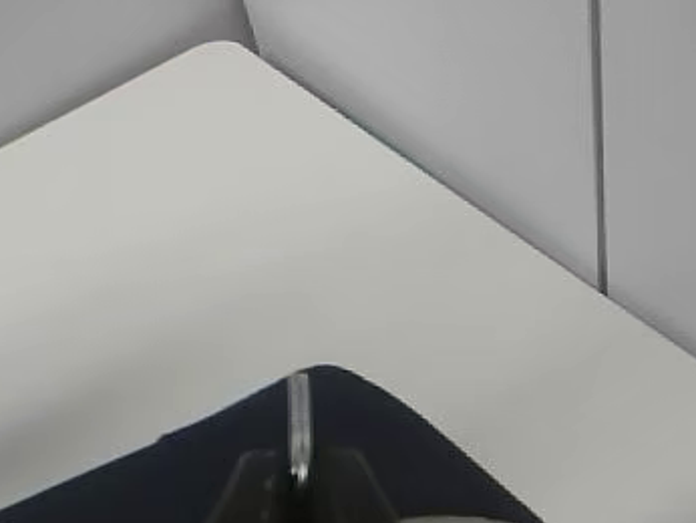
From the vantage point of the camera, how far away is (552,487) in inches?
15.77

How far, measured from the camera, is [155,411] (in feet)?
1.60

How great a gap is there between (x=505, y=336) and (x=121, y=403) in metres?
0.20

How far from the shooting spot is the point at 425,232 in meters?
0.54

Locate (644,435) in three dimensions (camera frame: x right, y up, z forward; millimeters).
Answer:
(122, -72, 409)

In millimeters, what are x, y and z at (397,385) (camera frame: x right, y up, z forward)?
(23, -58, 462)

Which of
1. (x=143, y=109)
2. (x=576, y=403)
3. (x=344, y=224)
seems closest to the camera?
(x=576, y=403)

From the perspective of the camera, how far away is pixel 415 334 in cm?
48.4

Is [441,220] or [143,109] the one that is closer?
[441,220]

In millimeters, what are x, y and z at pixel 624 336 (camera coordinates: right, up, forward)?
(125, -34, 450)

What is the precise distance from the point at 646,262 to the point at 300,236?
0.20m

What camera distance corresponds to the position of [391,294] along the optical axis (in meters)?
0.51

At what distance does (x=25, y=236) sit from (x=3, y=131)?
0.13m

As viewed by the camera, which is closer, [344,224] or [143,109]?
[344,224]

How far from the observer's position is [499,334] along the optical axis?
47.0 centimetres

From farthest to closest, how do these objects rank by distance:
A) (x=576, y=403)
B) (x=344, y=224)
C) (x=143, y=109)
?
1. (x=143, y=109)
2. (x=344, y=224)
3. (x=576, y=403)

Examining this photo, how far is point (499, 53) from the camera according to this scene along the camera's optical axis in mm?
464

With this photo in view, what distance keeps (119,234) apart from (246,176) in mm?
87

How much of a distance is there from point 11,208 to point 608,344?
414 mm

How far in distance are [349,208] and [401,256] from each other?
2.30 inches

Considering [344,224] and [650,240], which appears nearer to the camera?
[650,240]

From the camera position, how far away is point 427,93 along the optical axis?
55.3 cm

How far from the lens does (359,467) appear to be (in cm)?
11.0
